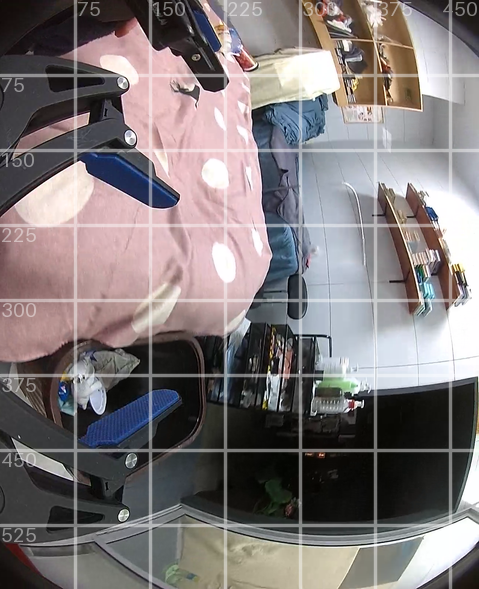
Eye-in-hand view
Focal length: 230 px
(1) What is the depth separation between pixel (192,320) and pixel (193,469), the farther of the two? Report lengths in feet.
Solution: 3.3ft
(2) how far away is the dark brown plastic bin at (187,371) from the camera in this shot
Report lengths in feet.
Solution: 1.4ft
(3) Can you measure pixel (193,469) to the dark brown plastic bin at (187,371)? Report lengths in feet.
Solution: 4.9ft
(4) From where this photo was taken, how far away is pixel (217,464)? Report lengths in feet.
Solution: 5.5ft
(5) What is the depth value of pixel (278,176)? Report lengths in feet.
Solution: 3.7ft
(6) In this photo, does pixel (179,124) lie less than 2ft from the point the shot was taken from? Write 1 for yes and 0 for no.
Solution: 1
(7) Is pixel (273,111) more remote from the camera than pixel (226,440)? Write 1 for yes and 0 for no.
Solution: 0
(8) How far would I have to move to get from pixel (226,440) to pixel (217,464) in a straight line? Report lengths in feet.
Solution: 0.9ft
